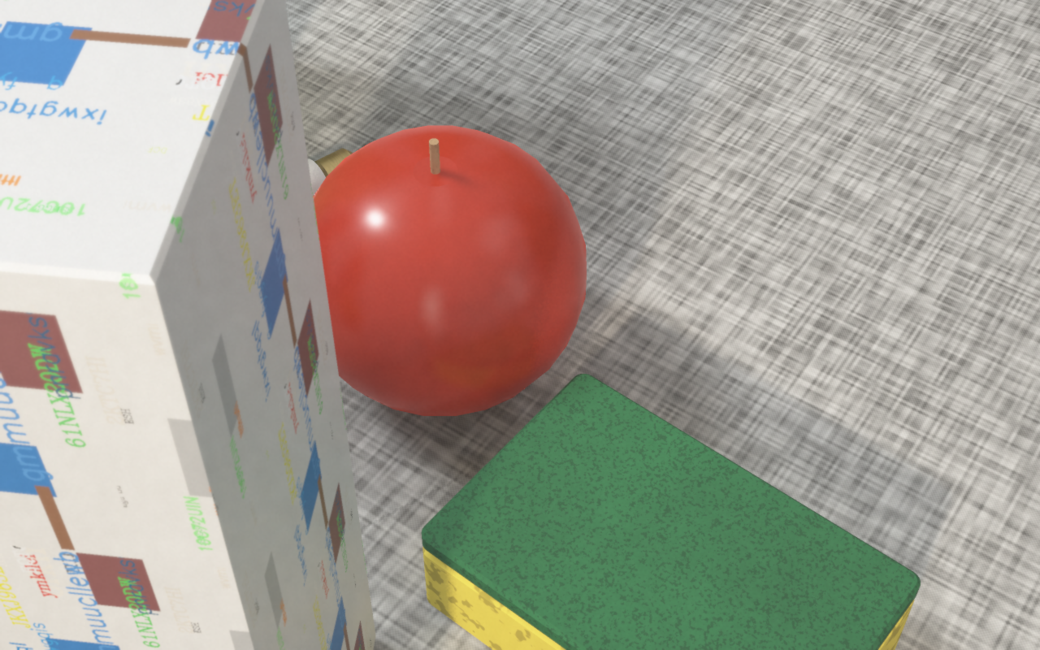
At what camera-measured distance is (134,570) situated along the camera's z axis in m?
0.229

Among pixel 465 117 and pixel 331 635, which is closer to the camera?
pixel 331 635

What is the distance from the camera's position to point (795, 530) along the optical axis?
1.173 feet

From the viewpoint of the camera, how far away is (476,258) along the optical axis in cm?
37.0

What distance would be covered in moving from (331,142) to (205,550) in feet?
0.966

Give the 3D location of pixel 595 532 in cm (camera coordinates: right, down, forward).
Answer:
(1.8, 5.1, 35.7)

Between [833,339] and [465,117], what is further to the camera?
[465,117]

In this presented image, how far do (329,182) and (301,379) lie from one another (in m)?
0.141

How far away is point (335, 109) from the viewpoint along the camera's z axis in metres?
0.511

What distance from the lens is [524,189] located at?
1.258 ft

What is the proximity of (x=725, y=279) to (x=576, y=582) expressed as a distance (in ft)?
0.469

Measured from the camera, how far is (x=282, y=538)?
10.14 inches

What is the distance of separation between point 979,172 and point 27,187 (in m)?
0.375

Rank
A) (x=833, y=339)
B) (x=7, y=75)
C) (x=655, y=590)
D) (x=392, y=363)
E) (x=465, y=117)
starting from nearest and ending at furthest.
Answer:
1. (x=7, y=75)
2. (x=655, y=590)
3. (x=392, y=363)
4. (x=833, y=339)
5. (x=465, y=117)

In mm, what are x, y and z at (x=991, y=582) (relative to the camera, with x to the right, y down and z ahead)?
(125, 68, 386)

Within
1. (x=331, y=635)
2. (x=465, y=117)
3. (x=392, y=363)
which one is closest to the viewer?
(x=331, y=635)

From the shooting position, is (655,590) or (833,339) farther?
(833,339)

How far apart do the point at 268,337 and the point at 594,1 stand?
0.348 meters

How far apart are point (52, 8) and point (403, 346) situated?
0.175m

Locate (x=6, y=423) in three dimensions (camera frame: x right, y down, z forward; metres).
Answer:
(-0.071, 0.014, 0.203)

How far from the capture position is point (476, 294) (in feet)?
1.213

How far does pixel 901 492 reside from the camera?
405 millimetres

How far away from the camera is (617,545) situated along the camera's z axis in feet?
1.163
